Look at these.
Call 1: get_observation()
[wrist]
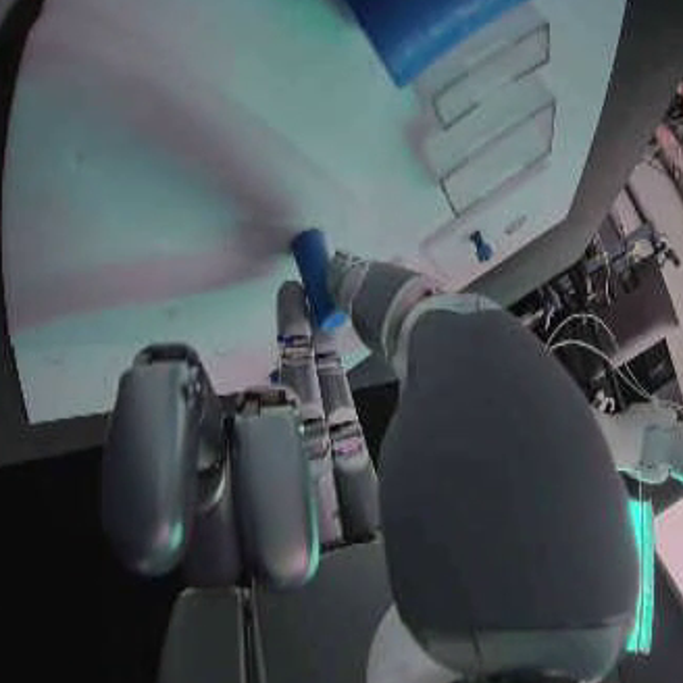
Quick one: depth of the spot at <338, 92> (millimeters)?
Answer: 89 mm
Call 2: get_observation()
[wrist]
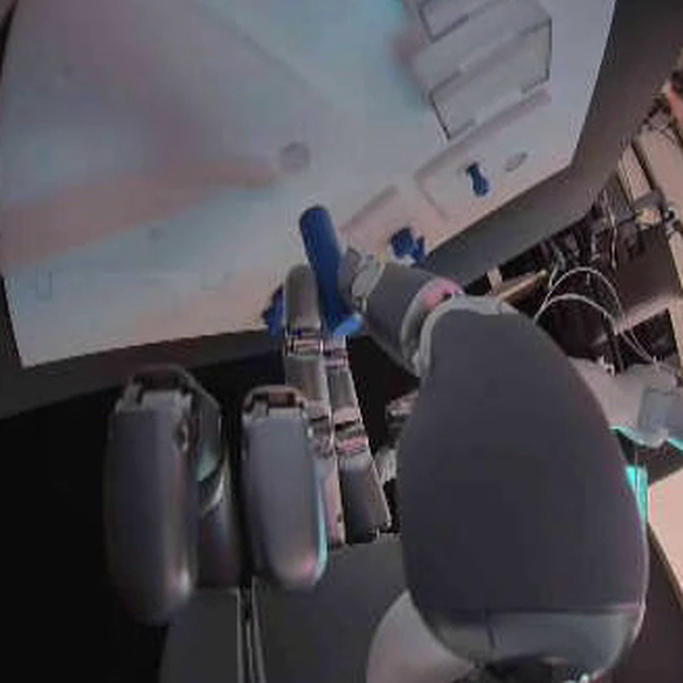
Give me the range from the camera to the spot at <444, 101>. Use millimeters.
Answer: 113 mm
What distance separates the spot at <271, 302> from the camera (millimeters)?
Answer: 285 mm
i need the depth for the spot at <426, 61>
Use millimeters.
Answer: 106 mm
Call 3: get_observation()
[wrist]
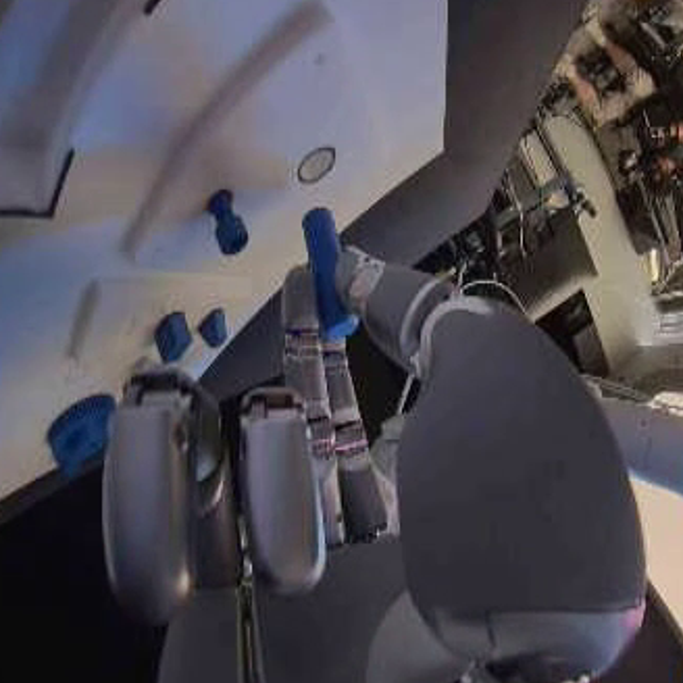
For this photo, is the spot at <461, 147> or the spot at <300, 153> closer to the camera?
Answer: The spot at <300, 153>
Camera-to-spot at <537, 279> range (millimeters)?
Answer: 1209 mm
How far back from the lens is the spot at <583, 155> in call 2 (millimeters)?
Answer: 227 mm
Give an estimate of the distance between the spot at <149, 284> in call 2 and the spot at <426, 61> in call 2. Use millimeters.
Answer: 188 mm
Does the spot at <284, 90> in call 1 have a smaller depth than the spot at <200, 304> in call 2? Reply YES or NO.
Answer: YES
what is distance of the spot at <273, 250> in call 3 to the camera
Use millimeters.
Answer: 191 mm
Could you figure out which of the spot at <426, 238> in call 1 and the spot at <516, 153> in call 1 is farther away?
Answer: The spot at <426, 238> in call 1
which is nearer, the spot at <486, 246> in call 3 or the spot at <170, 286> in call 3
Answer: The spot at <170, 286> in call 3
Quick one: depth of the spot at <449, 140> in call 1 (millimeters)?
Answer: 107 mm
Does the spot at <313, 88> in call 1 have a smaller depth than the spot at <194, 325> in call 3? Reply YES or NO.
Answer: YES
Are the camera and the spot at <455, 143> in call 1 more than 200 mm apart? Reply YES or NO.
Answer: NO
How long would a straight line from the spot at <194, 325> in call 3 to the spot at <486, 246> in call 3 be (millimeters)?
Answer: 768 mm
